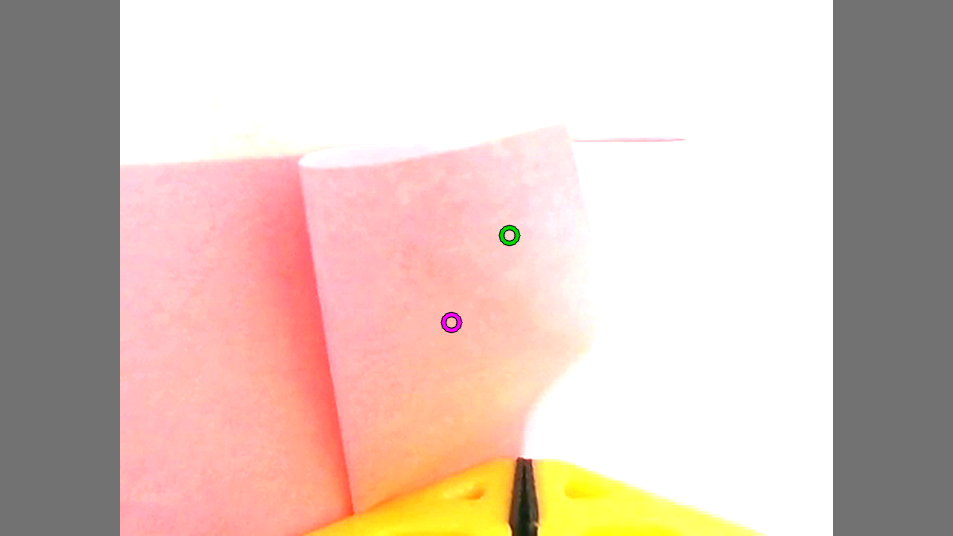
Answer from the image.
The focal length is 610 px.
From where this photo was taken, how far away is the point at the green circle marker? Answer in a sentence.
The camera sees the point at the green circle marker at a depth of 74 millimetres.
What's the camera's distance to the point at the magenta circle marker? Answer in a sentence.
The camera is separated from the point at the magenta circle marker by 73 millimetres.
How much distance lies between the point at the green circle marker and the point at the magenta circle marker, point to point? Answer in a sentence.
The vector from the point at the green circle marker to the point at the magenta circle marker has a length of 13 millimetres.
